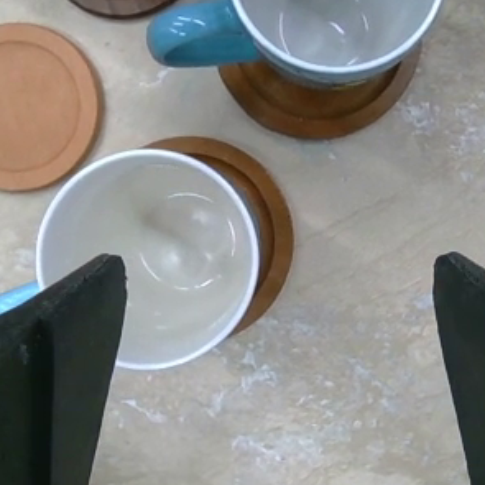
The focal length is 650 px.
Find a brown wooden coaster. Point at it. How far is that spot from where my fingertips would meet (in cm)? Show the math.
Where the fingertips would meet: pixel (278, 264), depth ≈ 15.0 cm
Brown wooden coaster: pixel (18, 106), depth ≈ 34.4 cm
Ahead = object depth − fingertip depth = 34.4 − 15.0 = 19.4 cm
Right of the fingertips ≈ -14.1 cm
Down from the fingertips ≈ -6.4 cm
Straight-line distance = √(ahead² + right² + down²) = √(19.4² + (-14.1)² + (-6.4)²) = 24.8 cm
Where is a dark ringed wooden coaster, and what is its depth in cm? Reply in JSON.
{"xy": [234, 163], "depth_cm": 34.1}
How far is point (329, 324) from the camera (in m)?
0.350
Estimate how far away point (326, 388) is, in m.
0.350
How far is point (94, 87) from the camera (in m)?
0.344
